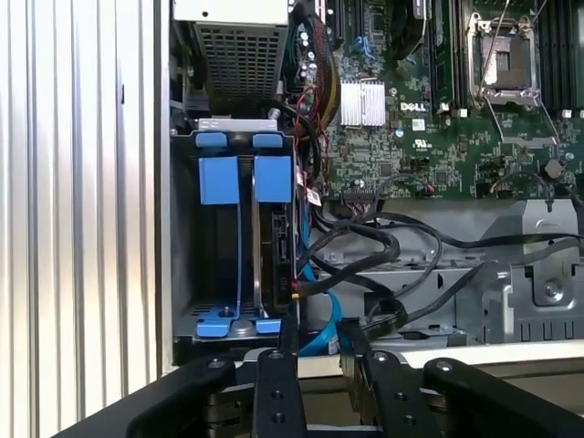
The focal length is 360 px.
How far into the scene is point (495, 196), counting from the camera?
14.4 inches
Please report the distance between the lens and the spot at (274, 246).
8.1 inches
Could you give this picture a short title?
Robot gripper over an open computer
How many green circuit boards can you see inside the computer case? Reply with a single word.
One
please estimate depth for point (352, 142)
13.7 inches
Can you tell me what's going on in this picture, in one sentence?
A dark gripper is positioned over an open computer case containing a green circuit board, black cables and a black bay with blue plastic parts, next to a ridged pale surface.
